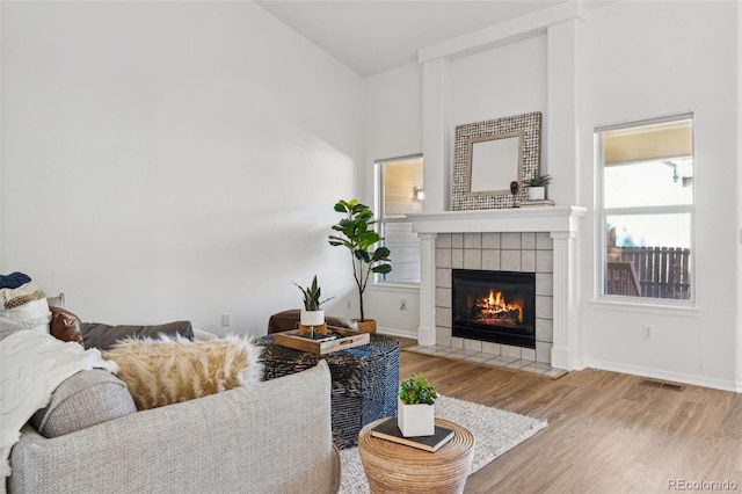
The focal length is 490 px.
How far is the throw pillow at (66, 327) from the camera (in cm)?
270.5
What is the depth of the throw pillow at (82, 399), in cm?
114.3
